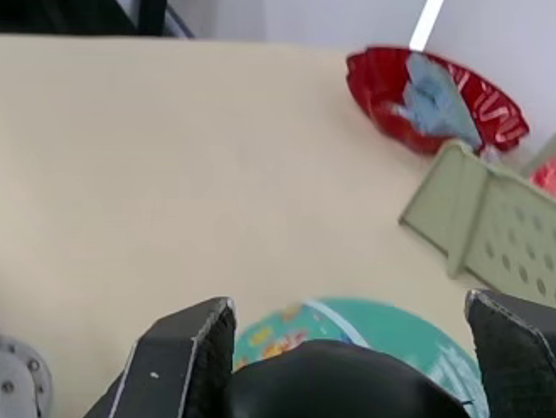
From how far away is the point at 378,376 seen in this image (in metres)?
0.083

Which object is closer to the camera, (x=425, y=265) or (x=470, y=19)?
(x=425, y=265)

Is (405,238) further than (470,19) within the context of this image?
No

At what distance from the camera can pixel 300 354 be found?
0.085 metres

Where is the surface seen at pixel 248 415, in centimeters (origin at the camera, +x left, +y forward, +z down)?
(0.4, 7.6, 2.5)

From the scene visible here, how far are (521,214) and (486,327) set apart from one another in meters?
0.490

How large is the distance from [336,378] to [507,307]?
24mm

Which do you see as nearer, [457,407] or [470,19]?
[457,407]

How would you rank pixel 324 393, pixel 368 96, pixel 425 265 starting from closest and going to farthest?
pixel 324 393
pixel 425 265
pixel 368 96

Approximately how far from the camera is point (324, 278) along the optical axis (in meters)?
0.569

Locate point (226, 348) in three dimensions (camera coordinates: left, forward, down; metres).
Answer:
(0.007, 0.092, 0.020)

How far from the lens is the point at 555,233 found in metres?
0.529

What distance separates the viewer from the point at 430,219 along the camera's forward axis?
2.027ft

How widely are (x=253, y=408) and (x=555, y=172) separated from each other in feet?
2.270

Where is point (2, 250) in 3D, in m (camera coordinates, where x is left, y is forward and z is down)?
(0.213, 0.508, 0.032)

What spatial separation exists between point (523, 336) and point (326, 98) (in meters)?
0.785

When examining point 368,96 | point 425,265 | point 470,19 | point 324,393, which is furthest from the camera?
point 470,19

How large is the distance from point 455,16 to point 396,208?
1.555ft

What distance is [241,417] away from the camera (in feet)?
0.250

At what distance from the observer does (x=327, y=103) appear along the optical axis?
83.4 centimetres

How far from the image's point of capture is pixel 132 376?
71 millimetres

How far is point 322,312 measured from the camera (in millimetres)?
327

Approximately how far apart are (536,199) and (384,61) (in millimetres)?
392
